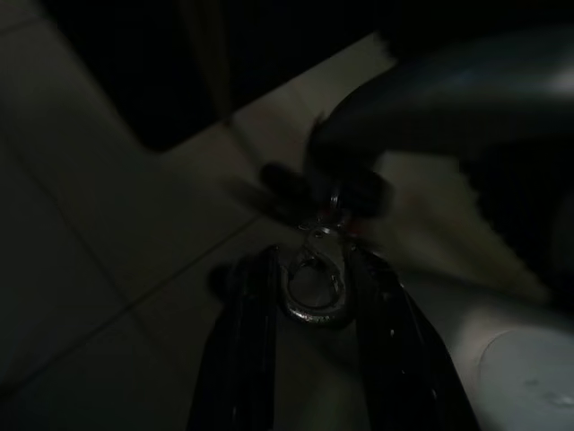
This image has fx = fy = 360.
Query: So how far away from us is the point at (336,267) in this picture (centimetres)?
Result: 10.4 centimetres.
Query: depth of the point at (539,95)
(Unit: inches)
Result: 7.3 inches.
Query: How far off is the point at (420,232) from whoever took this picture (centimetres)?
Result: 87.3 centimetres.
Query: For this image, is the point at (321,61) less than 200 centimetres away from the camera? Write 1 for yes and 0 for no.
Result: 1
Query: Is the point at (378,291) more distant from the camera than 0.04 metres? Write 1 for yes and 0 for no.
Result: 1
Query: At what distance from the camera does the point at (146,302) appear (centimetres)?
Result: 69.1 centimetres.
